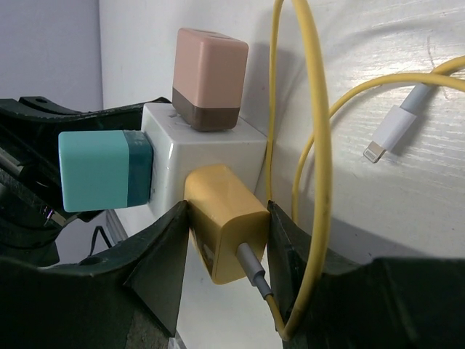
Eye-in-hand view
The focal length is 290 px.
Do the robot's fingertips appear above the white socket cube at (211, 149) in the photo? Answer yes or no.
no
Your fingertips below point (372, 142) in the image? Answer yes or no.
yes
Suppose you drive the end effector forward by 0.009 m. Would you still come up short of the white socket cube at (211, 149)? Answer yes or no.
yes
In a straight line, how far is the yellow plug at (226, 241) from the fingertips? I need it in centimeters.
3.1 cm
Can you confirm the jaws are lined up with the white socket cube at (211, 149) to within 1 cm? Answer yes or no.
no
